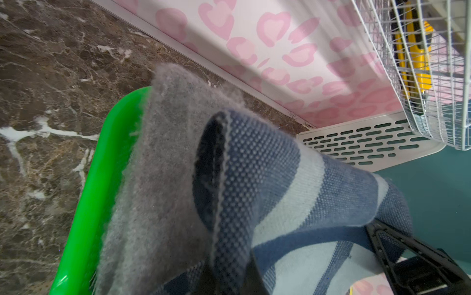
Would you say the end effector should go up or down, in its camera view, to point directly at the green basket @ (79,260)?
down

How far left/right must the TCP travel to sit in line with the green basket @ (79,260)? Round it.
12 cm left

